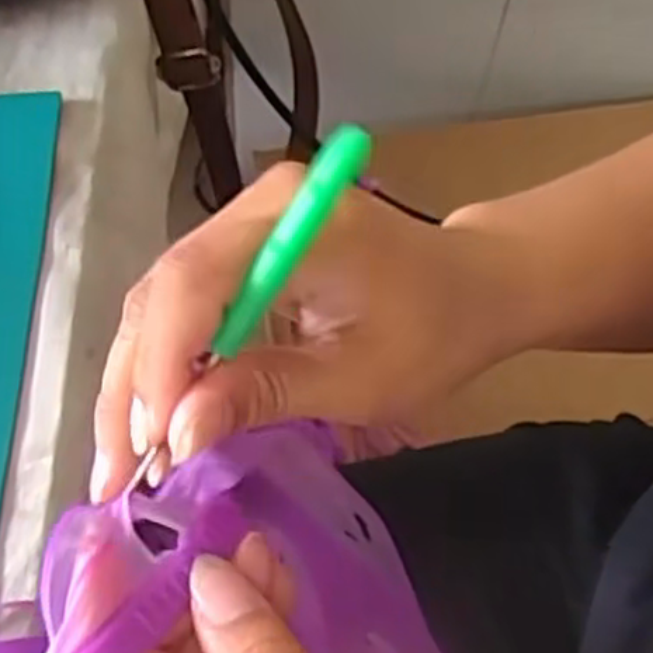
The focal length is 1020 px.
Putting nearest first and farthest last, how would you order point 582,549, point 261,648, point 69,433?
point 261,648 < point 69,433 < point 582,549

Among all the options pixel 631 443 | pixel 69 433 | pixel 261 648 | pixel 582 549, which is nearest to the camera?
pixel 261 648

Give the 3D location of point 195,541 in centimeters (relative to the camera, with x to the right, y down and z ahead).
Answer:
(-3.3, 5.4, 26.0)

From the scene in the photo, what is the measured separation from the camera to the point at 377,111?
1.058 meters

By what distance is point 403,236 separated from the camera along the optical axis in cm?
26.5

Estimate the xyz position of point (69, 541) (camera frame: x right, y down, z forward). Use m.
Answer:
(-0.063, 0.053, 0.250)

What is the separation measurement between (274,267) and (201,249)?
1.7 centimetres

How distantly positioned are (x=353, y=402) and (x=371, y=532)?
15.9 cm

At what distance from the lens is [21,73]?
1.337 ft

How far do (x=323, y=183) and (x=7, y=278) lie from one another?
0.630ft

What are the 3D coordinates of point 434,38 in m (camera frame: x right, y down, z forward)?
(0.102, -0.273, 0.975)

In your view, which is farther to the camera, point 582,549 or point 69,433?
point 582,549

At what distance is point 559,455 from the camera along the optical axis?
496mm

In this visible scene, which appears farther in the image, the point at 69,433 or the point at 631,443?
the point at 631,443

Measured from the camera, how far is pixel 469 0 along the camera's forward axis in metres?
0.944

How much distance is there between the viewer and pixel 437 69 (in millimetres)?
1013

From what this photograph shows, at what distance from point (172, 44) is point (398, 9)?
49.7 cm

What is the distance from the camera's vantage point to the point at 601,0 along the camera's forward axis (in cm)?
96.8

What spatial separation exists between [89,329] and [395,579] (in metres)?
0.153

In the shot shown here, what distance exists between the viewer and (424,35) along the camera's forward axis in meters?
0.968

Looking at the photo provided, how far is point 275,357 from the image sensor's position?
0.864 ft

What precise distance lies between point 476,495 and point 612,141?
0.643 m
